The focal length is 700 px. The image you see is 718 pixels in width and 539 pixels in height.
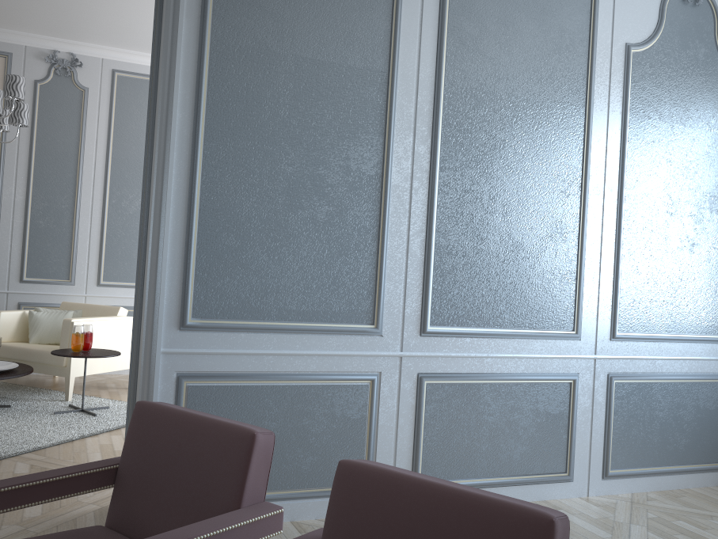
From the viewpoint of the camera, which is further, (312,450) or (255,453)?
(312,450)

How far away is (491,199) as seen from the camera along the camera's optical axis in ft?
10.2

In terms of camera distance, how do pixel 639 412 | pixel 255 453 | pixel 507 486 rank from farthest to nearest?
pixel 639 412 → pixel 507 486 → pixel 255 453

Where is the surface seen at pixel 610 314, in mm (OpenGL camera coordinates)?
(1209, -216, -3380)

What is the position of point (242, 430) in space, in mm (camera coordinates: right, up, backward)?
(-262, -363, -1586)

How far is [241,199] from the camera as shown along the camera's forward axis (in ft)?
8.77

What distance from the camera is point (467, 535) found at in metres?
1.18

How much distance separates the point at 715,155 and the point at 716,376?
1143 mm

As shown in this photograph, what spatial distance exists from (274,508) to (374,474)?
34 cm

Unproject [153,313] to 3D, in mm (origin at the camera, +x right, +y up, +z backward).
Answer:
(-751, -162, -2572)

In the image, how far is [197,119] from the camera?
2593 mm

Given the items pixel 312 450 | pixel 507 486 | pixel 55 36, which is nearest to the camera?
pixel 312 450

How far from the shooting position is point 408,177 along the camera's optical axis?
2953mm

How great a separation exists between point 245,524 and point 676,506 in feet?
8.40

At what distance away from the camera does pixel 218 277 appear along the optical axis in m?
2.65

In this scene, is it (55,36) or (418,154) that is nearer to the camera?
(418,154)

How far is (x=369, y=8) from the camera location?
286 centimetres

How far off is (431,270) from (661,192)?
53.2 inches

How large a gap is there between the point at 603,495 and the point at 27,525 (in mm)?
2513

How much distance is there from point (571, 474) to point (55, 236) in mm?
4450

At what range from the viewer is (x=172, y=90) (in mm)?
2569

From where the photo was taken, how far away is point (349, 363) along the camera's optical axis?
2859 mm

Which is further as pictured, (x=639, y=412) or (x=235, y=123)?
(x=639, y=412)
